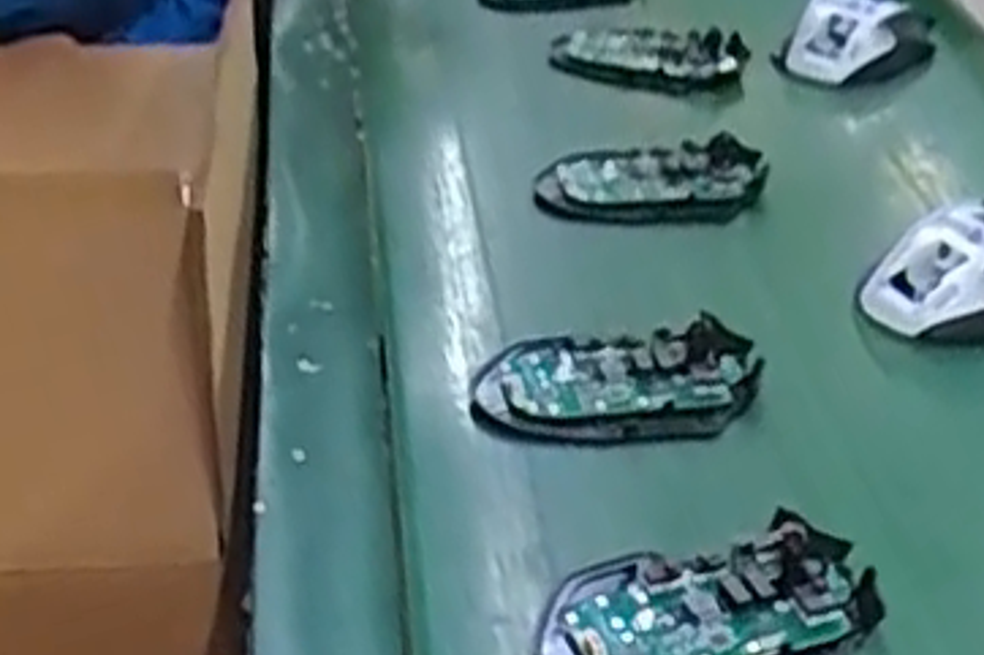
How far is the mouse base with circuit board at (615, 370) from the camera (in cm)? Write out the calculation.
Opposite edges: (470, 410), (763, 366)
Real size: about 12.1 cm
Size in pixels = sqrt((763 - 470)^2 + (410 - 366)^2) = 296 px
Focal length: about 1520 px
Distance = focal length * real size / size in pixels = 1520 * 12.1 / 296 = 62.1 cm
